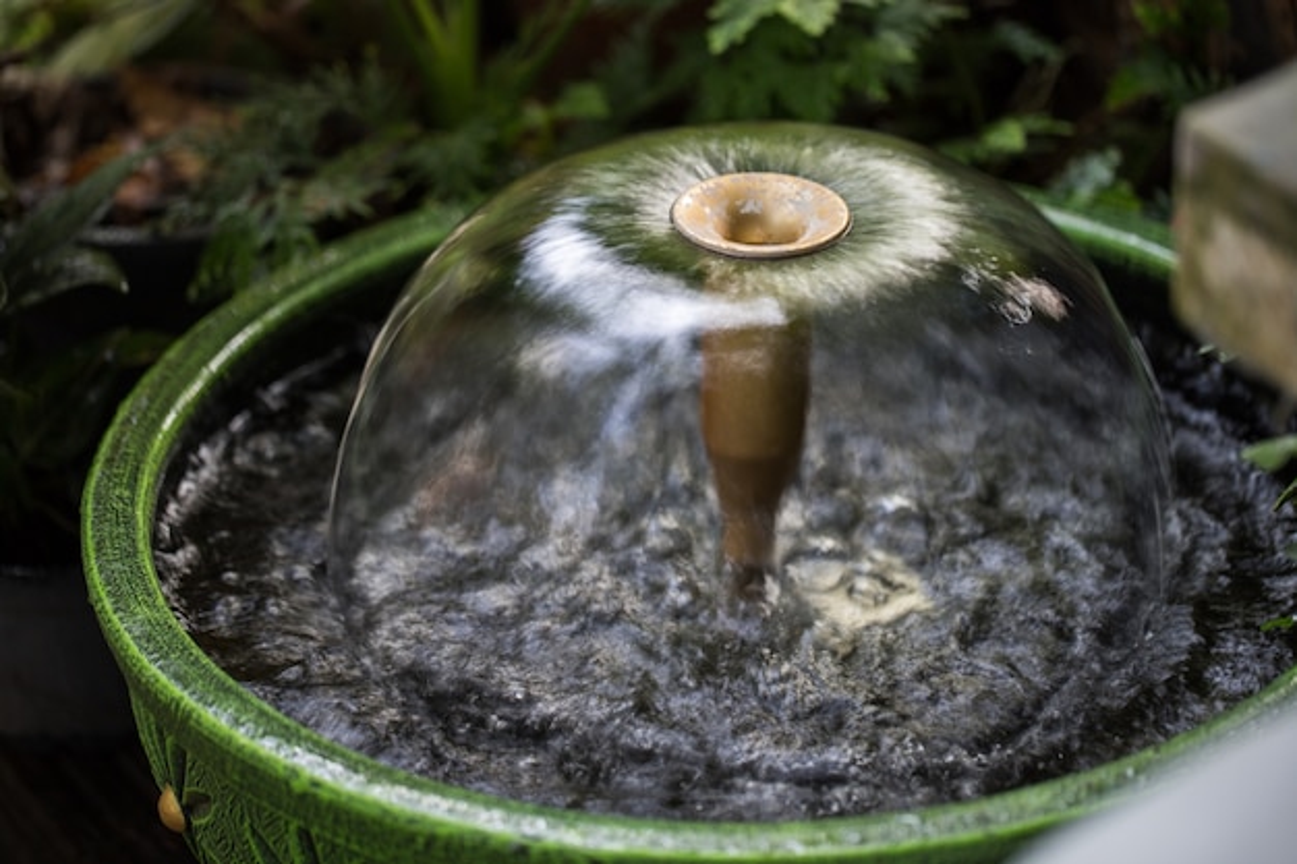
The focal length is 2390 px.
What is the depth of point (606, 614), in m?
0.806
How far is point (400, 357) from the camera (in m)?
0.840
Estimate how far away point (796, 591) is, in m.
0.803
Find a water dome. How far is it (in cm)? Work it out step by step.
Position in the image: (751, 479)
Edges: (334, 516), (1161, 442)
Span in the image = √((1161 - 334)² + (516 - 442)²) = 830 px
Physical span ≈ 27.9 cm
Depth = focal length × physical span / span in the image = 2390 × 27.9 / 830 = 80.3 cm
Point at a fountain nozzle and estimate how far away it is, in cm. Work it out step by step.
Position in the image: (755, 355)
Edges: (746, 595), (763, 173)
Span in the image = √((763 - 746)² + (595 - 173)²) = 422 px
Physical span ≈ 14.0 cm
Depth = focal length × physical span / span in the image = 2390 × 14.0 / 422 = 79.3 cm
